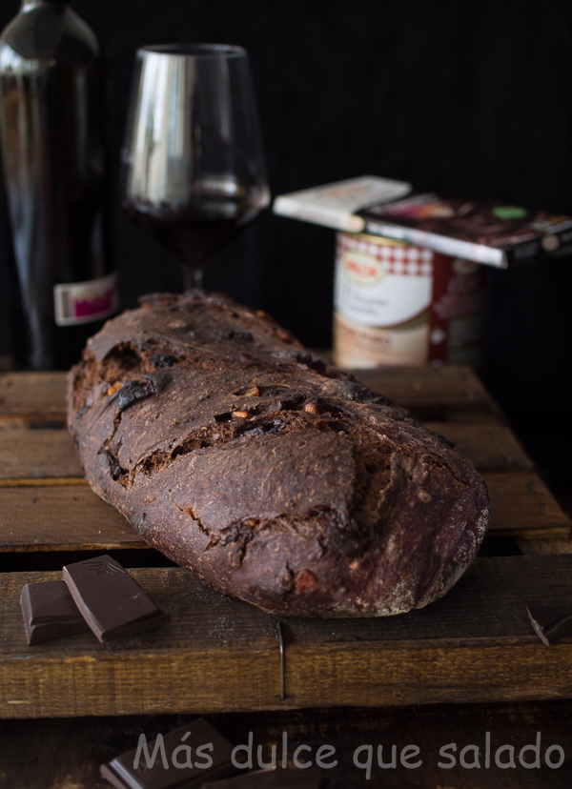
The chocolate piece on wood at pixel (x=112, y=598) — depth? 570 mm.
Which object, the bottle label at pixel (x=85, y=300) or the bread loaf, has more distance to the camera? The bottle label.
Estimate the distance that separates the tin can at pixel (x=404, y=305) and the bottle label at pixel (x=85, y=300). 214 mm.
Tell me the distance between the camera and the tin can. 808 mm.
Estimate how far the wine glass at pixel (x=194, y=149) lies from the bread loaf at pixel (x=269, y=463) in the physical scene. 284 mm.
